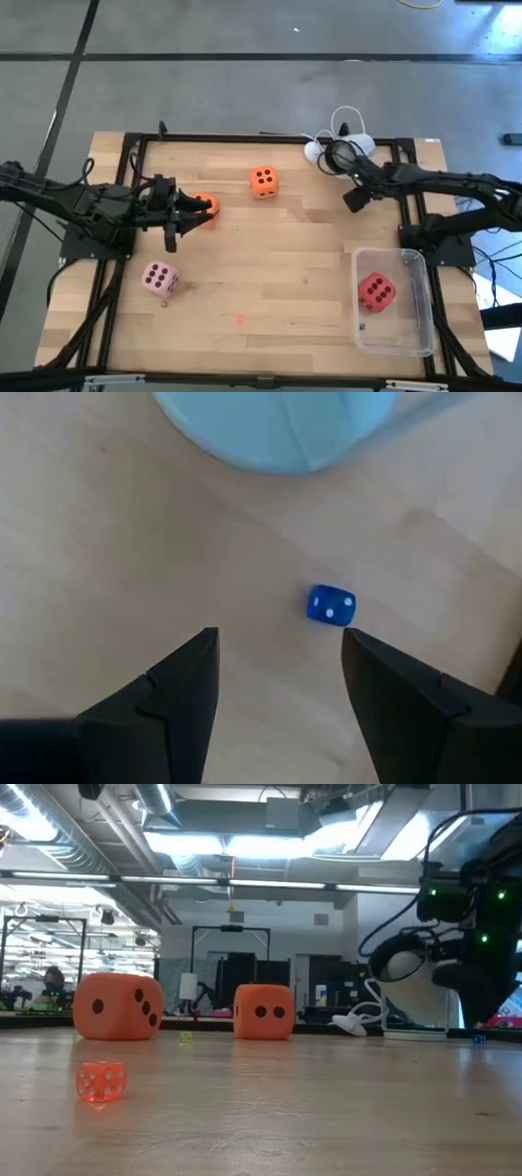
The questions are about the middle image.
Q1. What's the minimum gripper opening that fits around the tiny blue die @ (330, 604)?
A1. 1.8 cm

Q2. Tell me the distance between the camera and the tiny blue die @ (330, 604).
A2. 13.5 cm

